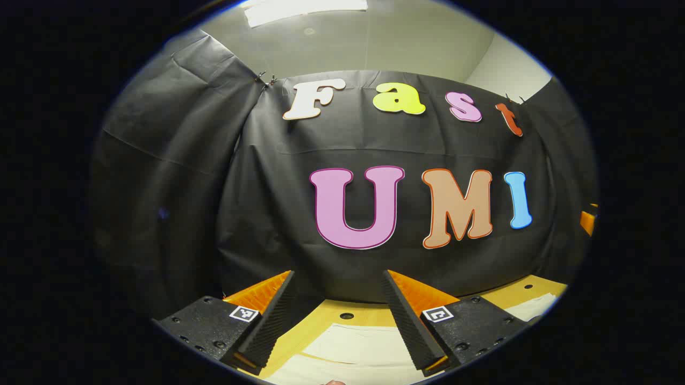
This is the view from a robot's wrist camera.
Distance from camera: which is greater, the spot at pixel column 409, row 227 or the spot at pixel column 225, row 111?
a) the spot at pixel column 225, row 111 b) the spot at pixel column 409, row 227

a)

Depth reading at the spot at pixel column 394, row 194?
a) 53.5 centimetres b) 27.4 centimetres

a)

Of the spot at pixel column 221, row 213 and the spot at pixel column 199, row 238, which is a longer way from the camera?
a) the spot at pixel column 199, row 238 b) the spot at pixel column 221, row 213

b)

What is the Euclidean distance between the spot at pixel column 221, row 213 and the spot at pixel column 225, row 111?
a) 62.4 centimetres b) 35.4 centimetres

a)

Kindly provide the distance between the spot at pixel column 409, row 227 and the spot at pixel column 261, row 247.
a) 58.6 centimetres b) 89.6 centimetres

a)

